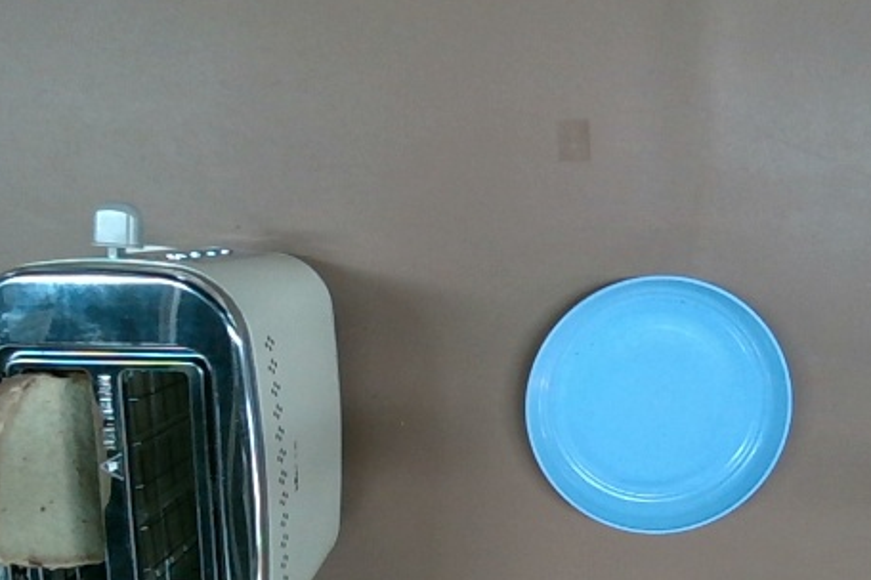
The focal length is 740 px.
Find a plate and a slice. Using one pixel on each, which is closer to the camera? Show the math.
Plate: at (658, 401), depth ≈ 56.6 cm
Slice: at (29, 500), depth ≈ 36.7 cm
Depths: 36.7 < 56.6
Answer: slice
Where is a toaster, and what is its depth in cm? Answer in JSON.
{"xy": [203, 348], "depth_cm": 37.9}
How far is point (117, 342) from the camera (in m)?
0.376
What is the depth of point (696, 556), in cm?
59.6
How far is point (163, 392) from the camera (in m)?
0.405
